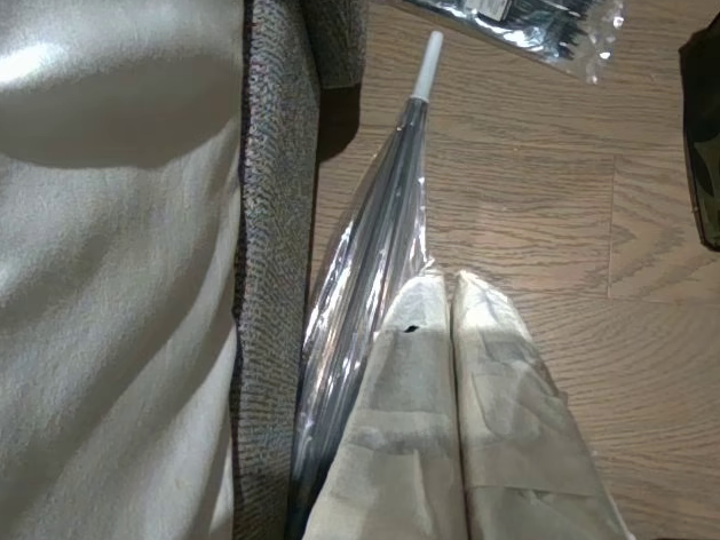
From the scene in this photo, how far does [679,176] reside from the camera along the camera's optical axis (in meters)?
0.67

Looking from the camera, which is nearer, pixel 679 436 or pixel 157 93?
pixel 157 93

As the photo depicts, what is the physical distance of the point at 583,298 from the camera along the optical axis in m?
0.66

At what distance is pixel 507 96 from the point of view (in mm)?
691

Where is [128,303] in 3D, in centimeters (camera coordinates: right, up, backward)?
(-6.4, -1.0, -20.3)

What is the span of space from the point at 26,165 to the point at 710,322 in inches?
24.57

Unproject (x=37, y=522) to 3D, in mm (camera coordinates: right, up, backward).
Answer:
(-75, -58, -166)

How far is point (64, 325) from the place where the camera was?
172 mm

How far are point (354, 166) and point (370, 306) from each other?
133 mm

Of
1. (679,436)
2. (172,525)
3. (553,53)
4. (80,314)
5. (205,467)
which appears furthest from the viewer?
(553,53)

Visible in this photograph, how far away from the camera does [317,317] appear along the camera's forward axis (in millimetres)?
643

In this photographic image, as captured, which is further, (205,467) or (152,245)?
(205,467)

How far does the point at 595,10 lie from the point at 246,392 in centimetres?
53.7

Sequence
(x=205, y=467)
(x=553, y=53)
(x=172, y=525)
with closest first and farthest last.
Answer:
(x=172, y=525), (x=205, y=467), (x=553, y=53)

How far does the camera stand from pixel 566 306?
657 millimetres

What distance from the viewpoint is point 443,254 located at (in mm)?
673

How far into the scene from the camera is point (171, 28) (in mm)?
222

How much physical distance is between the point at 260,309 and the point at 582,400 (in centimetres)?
38.9

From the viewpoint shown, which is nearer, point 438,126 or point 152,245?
point 152,245

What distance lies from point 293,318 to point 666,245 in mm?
375

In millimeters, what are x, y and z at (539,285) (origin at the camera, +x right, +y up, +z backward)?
(160, -15, -661)

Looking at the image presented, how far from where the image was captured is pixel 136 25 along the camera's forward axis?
7.84 inches

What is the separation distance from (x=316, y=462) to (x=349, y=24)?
33.9 cm
